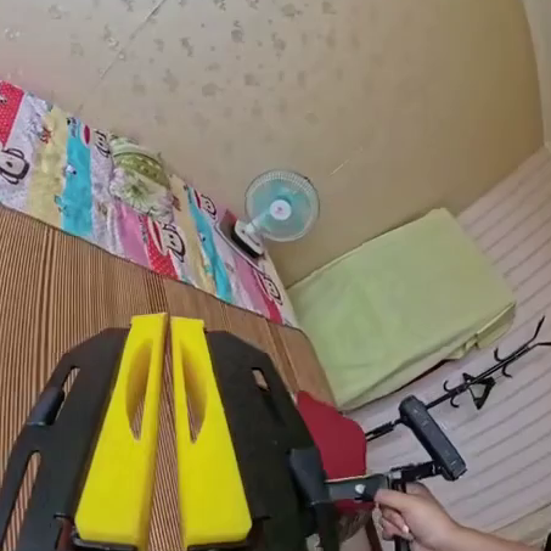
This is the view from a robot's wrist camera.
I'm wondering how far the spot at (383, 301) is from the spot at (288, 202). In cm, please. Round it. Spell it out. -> One hundred twenty-three centimetres.
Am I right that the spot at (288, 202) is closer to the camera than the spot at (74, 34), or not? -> No.
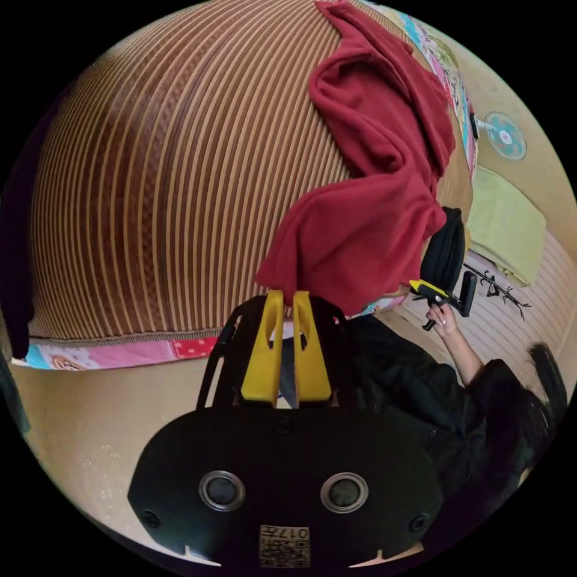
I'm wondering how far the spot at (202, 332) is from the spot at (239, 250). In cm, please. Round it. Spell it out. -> Twelve centimetres.
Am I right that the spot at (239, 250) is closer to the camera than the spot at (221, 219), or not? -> No.
